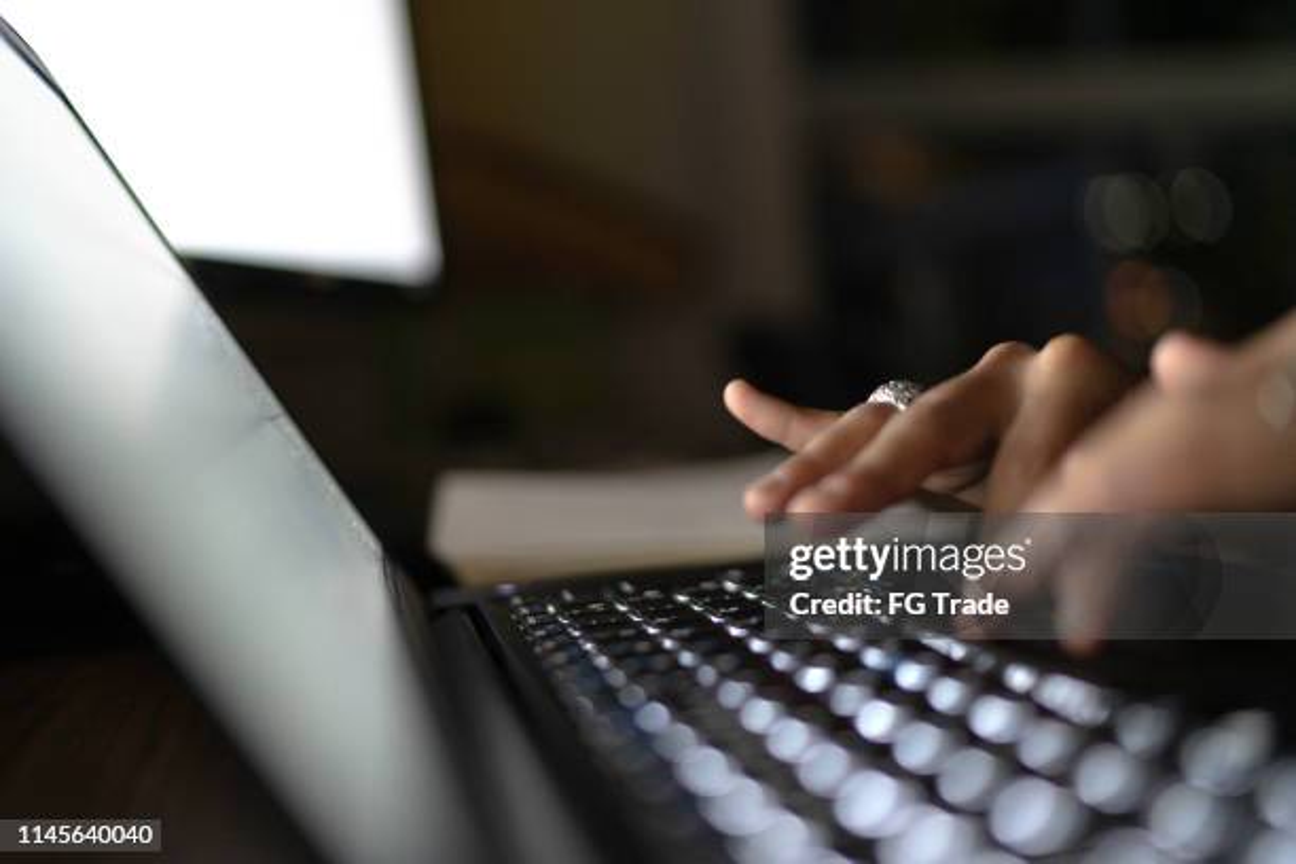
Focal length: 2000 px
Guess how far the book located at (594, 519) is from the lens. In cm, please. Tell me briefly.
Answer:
The depth is 76.5 centimetres.
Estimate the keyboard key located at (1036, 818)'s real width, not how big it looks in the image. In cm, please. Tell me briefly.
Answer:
Best guess: 1.6 centimetres.
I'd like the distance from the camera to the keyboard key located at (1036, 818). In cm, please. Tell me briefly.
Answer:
I'd say 33.2 centimetres.
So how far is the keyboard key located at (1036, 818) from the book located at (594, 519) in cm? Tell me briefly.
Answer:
About 44.2 centimetres.
